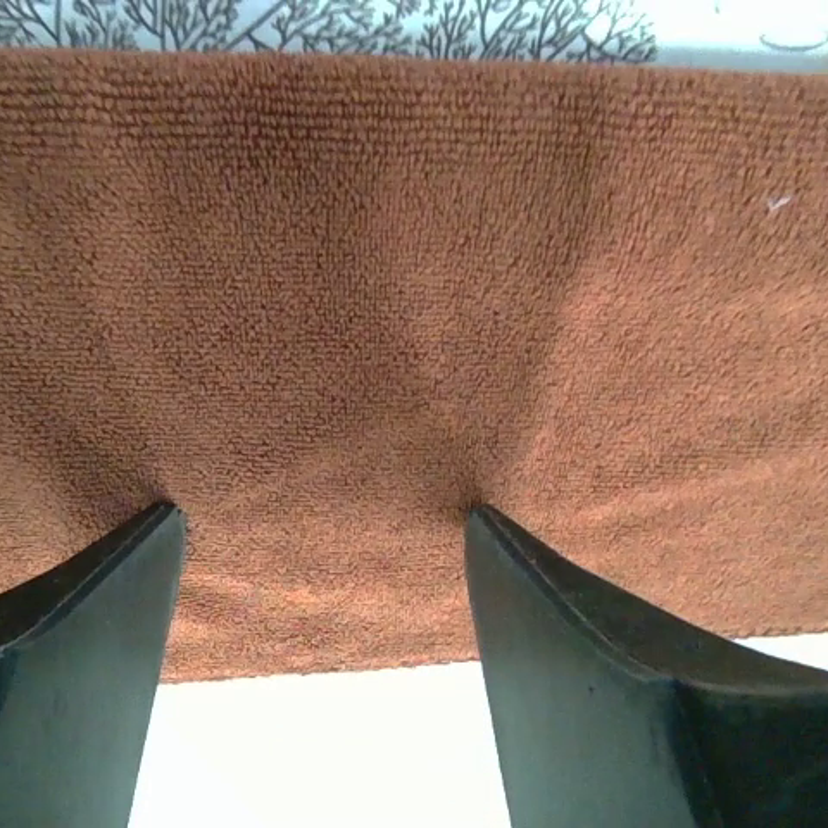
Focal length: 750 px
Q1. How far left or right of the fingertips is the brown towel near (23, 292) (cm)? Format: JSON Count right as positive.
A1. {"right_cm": -4.3}

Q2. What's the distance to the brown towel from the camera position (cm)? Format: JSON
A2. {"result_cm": 10.8}

